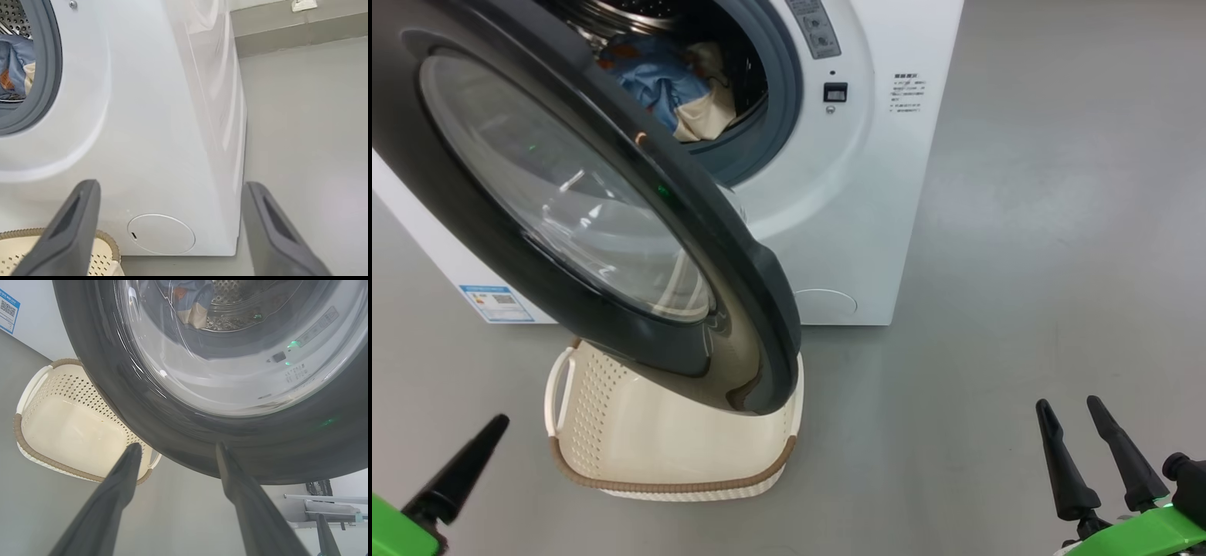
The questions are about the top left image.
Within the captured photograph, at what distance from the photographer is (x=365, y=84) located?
2.736 feet

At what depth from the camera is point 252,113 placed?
2.771ft

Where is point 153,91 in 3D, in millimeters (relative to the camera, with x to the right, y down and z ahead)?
(-31, -48, 369)

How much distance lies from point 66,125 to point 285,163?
0.427 meters

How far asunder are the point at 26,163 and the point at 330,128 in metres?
0.580

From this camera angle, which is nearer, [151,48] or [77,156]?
[151,48]

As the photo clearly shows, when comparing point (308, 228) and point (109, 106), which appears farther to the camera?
point (308, 228)

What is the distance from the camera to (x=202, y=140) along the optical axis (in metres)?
0.403

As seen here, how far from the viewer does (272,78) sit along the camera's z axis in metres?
0.941

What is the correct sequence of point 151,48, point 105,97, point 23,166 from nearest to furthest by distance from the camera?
point 151,48
point 105,97
point 23,166

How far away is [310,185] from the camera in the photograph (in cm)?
63.3

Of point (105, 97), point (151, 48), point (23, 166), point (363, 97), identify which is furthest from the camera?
point (363, 97)

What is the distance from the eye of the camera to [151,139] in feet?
1.342

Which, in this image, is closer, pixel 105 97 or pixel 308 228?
pixel 105 97

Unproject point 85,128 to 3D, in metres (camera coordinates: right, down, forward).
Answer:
(-0.122, -0.012, 0.434)

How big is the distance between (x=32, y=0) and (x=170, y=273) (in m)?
0.426

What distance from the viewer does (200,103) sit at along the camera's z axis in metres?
0.402

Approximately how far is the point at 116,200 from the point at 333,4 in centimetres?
90.1

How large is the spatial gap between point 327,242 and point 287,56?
62.1 centimetres

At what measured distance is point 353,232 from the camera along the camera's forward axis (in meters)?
0.535

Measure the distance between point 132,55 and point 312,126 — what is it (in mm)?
527

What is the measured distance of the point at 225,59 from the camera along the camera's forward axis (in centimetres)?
58.1

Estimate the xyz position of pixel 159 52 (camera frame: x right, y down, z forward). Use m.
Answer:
(-0.023, -0.082, 0.341)
